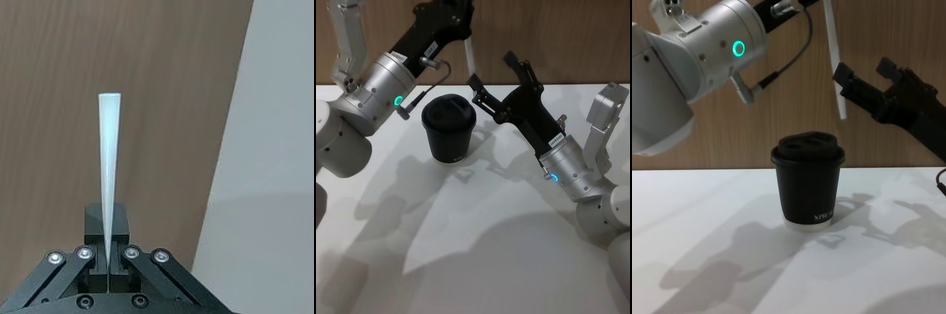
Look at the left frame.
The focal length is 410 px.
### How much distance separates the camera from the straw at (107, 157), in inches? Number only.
6.1

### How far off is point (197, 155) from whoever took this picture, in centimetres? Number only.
70.1

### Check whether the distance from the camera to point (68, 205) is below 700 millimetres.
yes

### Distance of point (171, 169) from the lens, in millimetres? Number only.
629

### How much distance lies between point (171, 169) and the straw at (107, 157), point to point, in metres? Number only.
0.476

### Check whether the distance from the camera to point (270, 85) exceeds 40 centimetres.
yes

